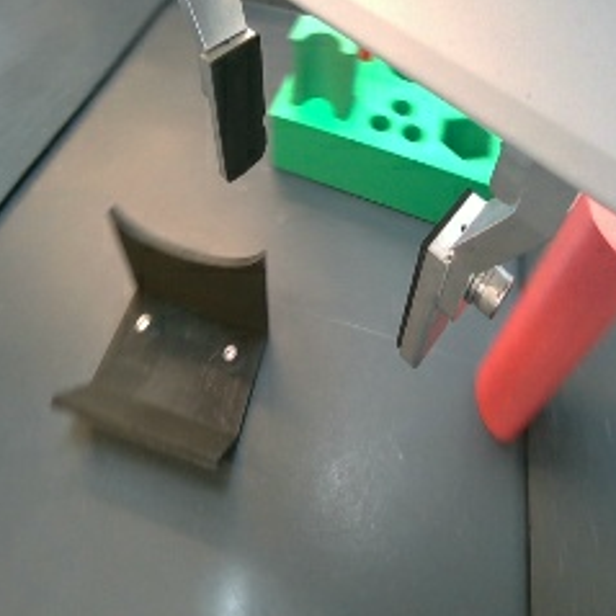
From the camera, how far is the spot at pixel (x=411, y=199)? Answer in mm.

It's 395mm away.

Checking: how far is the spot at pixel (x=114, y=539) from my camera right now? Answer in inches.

Around 10.2in.

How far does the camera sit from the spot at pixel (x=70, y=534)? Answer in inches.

The spot at pixel (x=70, y=534) sits about 10.2in away.

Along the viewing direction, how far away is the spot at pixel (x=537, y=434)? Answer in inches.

The spot at pixel (x=537, y=434) sits about 11.5in away.

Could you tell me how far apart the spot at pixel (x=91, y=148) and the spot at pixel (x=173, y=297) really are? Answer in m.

It's about 0.204m.

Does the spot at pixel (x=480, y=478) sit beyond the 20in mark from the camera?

no

